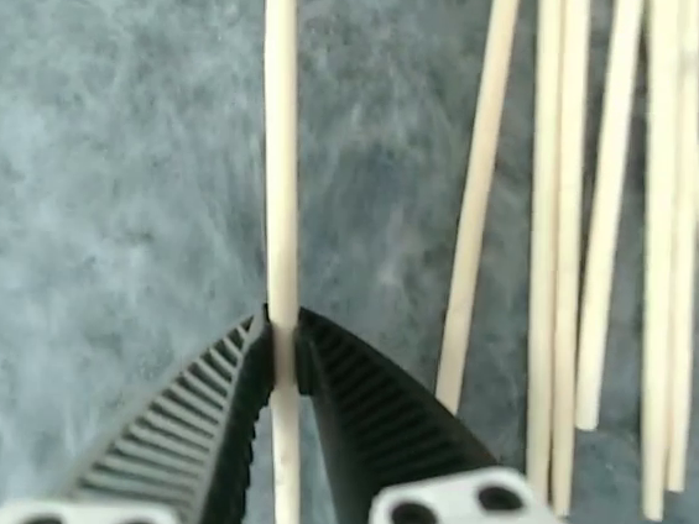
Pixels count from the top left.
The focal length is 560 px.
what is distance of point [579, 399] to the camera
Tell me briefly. Somewhere near 140 mm.
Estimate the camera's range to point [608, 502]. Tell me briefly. About 144 mm from the camera.
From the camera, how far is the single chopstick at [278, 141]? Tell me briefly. 123 mm from the camera.
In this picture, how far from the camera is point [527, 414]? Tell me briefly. It's 142 mm away.
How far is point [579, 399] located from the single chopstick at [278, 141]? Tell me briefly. The distance is about 96 mm.
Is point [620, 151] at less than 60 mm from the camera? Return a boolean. false
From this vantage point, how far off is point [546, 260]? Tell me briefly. The depth is 139 mm.
